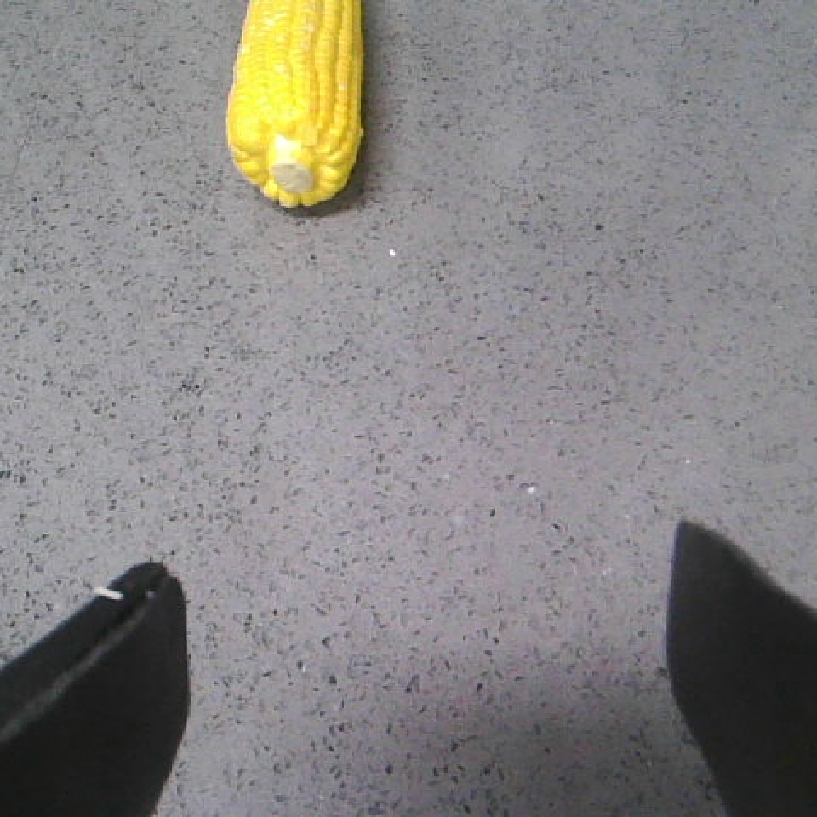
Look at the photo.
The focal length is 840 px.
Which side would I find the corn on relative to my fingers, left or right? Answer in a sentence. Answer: That's left.
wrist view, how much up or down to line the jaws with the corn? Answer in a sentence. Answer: Move 6.2 cm up.
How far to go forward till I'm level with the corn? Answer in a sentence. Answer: It's 22.6 cm.
